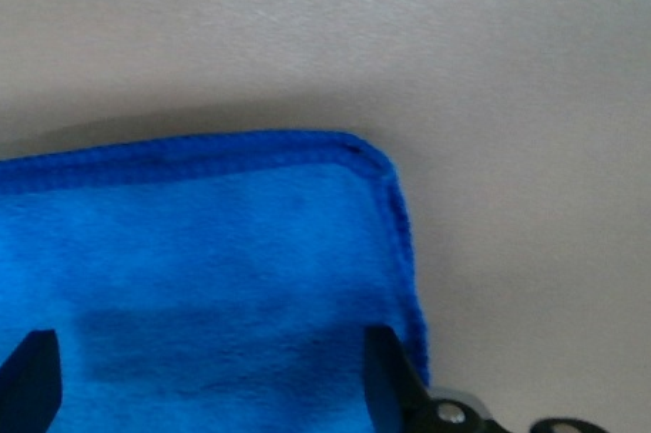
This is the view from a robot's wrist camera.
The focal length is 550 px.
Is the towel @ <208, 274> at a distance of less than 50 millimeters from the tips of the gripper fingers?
yes
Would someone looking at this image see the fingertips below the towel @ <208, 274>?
yes
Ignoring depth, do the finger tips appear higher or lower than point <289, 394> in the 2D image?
higher
